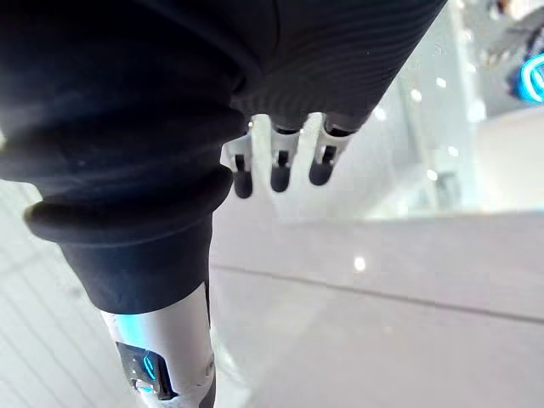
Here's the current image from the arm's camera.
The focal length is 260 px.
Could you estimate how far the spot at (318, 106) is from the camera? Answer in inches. 3.7 inches, roughly.
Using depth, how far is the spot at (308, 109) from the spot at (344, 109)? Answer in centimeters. About 1.3 centimeters.
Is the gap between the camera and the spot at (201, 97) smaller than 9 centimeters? Yes
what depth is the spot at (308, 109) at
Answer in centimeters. 9.8 centimeters.
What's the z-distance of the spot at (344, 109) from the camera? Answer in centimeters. About 9.6 centimeters.
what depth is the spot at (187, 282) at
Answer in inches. Somewhere near 2.8 inches.
